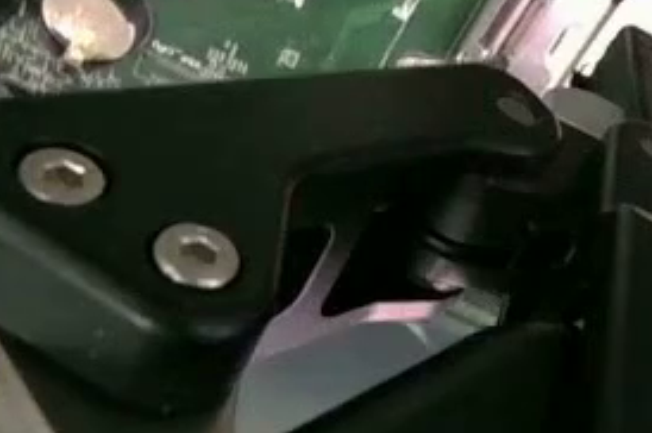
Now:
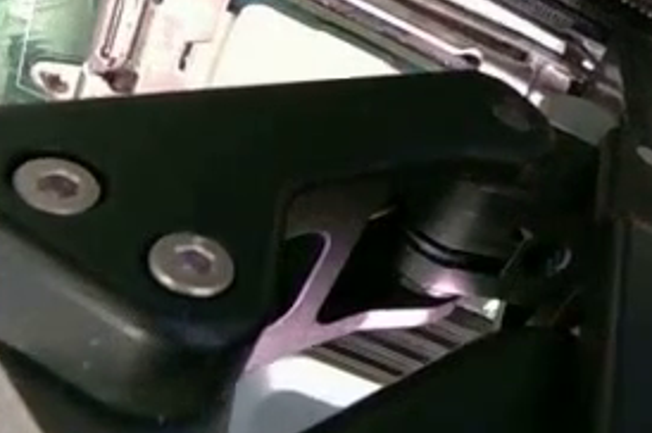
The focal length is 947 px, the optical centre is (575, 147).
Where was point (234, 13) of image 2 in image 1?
out of view
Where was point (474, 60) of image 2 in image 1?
out of view
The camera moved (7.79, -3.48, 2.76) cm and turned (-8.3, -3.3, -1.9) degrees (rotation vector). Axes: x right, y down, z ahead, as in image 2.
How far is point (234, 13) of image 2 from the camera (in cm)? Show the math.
In image 1: out of view, so can't triangulate
Depth ≈ 15.8 cm
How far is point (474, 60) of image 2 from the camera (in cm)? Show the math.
In image 1: out of view, so can't triangulate
Depth ≈ 16.3 cm
